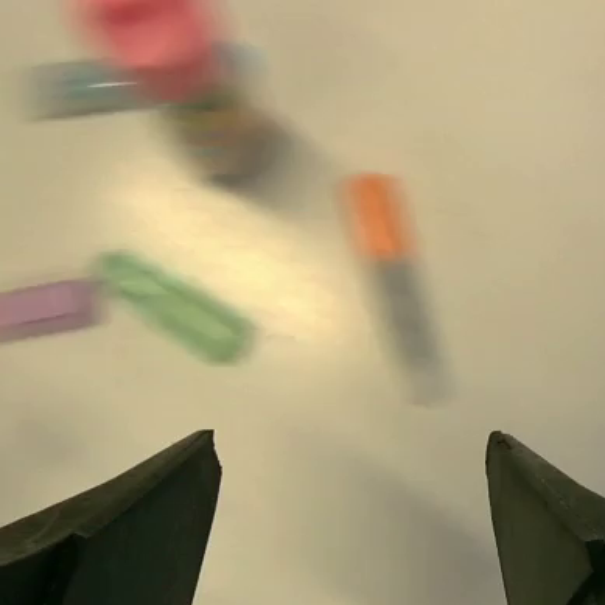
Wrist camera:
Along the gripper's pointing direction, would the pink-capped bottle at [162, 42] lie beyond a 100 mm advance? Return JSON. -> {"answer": true}
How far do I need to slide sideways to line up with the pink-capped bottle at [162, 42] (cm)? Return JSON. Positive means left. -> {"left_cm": 6.7}
